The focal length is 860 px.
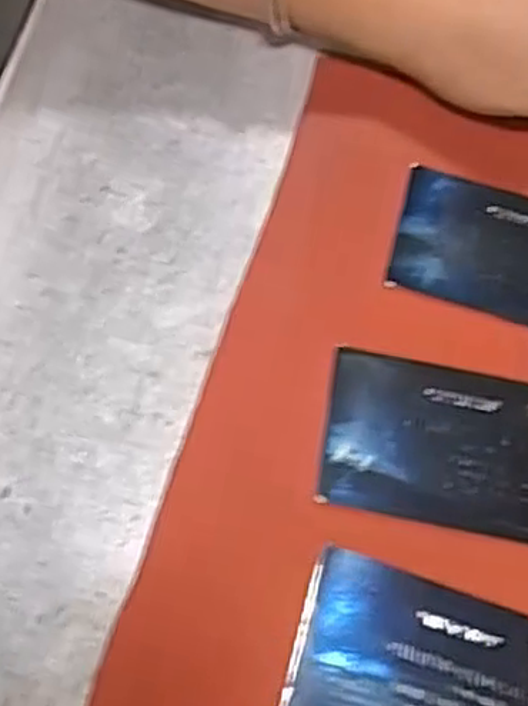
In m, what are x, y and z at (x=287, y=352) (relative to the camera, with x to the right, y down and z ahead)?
(0.008, -0.002, 0.313)

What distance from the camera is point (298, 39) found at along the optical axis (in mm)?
355

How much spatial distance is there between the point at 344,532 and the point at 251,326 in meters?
0.08

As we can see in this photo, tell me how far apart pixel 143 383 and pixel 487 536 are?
0.12 metres

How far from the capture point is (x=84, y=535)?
0.29m

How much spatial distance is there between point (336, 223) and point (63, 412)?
0.12m

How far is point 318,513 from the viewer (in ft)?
0.97

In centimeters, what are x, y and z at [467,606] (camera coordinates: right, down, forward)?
(6.2, 7.4, 29.0)

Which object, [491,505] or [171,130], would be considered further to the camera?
[171,130]

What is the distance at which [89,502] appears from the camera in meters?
0.30

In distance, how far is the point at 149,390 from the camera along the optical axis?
1.022 feet

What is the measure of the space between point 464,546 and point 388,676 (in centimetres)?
4.5

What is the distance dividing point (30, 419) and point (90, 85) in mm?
140

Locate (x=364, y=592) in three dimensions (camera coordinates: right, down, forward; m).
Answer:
(0.030, 0.071, 0.289)

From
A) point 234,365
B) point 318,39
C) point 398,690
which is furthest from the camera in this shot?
point 318,39

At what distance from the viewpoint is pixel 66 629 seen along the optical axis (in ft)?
0.94

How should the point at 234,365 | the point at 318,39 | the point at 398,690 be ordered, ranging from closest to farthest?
the point at 398,690
the point at 234,365
the point at 318,39

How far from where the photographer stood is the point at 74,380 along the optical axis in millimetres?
311

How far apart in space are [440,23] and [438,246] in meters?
0.09

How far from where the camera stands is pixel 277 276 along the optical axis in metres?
0.33

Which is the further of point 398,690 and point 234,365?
point 234,365

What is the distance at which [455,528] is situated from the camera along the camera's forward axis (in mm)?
297

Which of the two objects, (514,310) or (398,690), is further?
(514,310)
